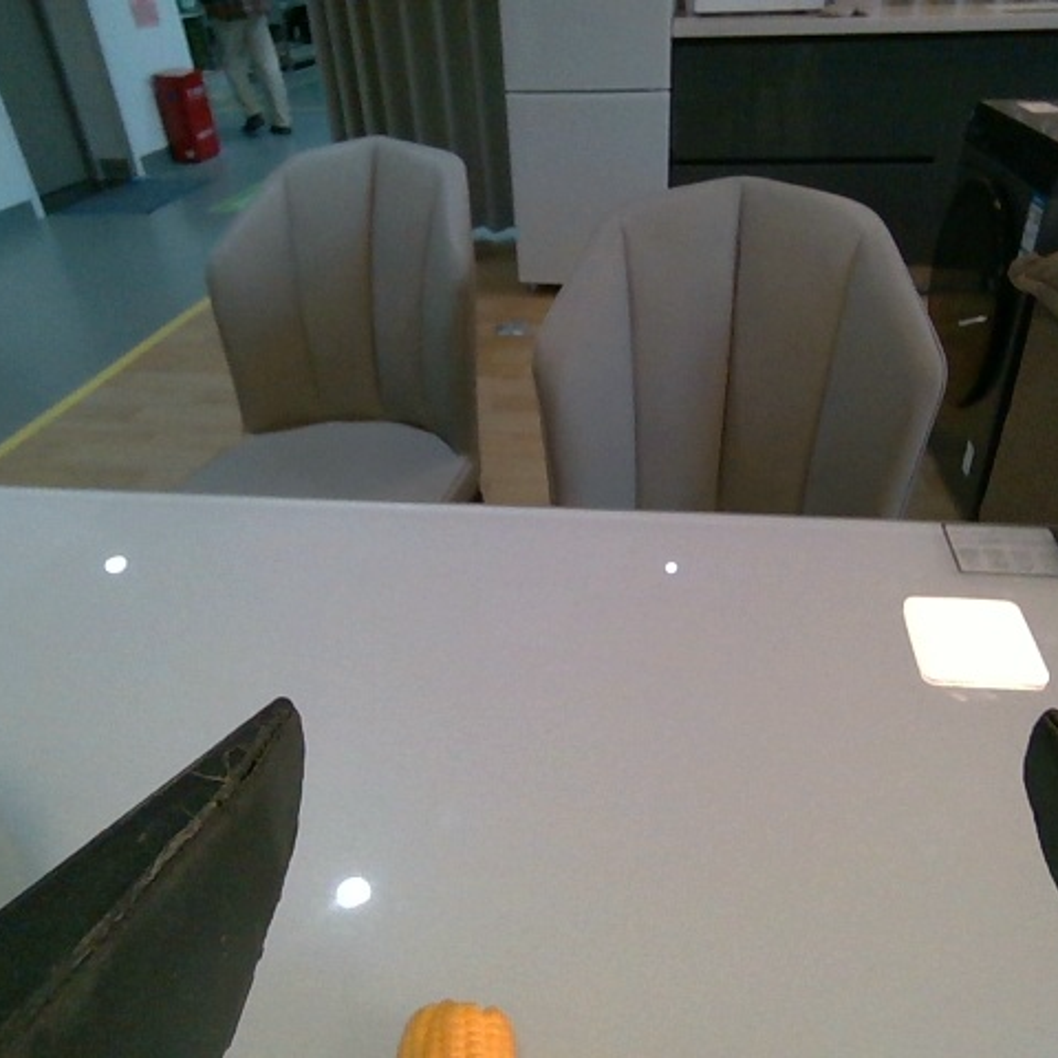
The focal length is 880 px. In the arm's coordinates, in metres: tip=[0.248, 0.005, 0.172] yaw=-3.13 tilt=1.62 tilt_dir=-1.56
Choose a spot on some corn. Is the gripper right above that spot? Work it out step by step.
Corn: pixel (450, 1026)
Going straight down, the gripper lands: below the image
Offset right in the image ~ -0.074 m
Offset up in the image ~ 0.150 m
Image right, in the arm's axes = (cos(yaw), sin(yaw)) = (cos(-3.13), sin(-3.13)) = (-1.000, -0.012)
Image up, in the arm's axes = (-sin(yaw), cos(yaw)) = (0.012, -1.000)
Move = offset right * image right + offset up * image up = -0.074 * (-1.000, -0.012) + 0.150 * (0.012, -1.000) = (0.076, -0.149) m
New position = tip + move = (0.248, 0.005) + (0.076, -0.149) = (0.324, -0.144) m
Length of the move = sqrt(0.076**2 + (-0.149)**2) = 0.167 m
Lined up (within 0.02 m)? 0.167 >= 0.02, so no
